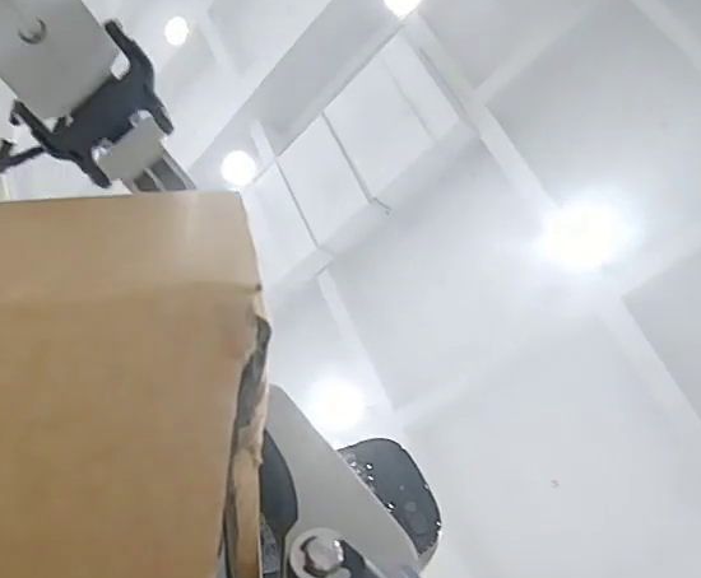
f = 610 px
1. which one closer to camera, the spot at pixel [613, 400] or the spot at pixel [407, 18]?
spot at pixel [613, 400]
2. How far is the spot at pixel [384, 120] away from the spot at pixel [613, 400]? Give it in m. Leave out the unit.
3.15
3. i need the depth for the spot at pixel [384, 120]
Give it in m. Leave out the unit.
6.03
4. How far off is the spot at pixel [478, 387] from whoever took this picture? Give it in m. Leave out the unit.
5.26
